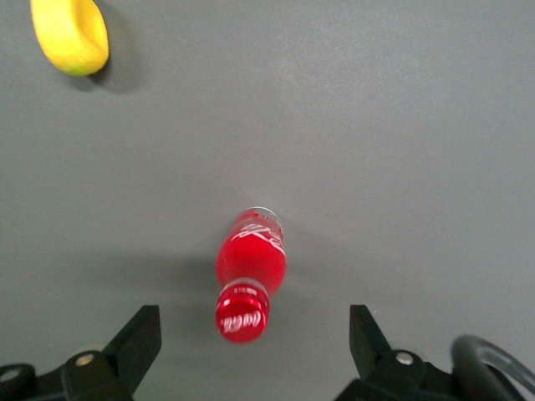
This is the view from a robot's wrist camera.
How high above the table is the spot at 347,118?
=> 0.0 inches
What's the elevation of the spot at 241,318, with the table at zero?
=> 7.4 inches
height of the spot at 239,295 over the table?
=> 7.2 inches
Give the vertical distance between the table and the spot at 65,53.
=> 1.7 inches
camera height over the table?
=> 12.9 inches
